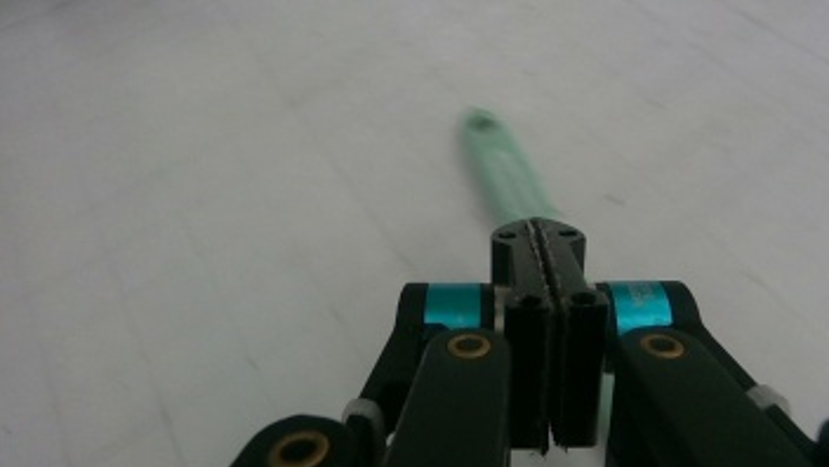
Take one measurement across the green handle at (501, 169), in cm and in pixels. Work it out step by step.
Physical span: about 1.8 cm
Opposite edges: (476, 183), (526, 157)
Span in pixels = sqrt((526 - 476)^2 + (183 - 157)^2) = 56 px
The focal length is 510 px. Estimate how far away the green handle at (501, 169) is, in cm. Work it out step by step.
Depth = focal length * physical span / span in pixels = 510 * 1.8 / 56 = 16.4 cm
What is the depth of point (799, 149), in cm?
14.9
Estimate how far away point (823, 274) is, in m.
0.129
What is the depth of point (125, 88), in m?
0.191
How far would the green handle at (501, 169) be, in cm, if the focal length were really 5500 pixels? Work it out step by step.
Depth = focal length * physical span / span in pixels = 5500 * 1.8 / 56 = 176.8 cm
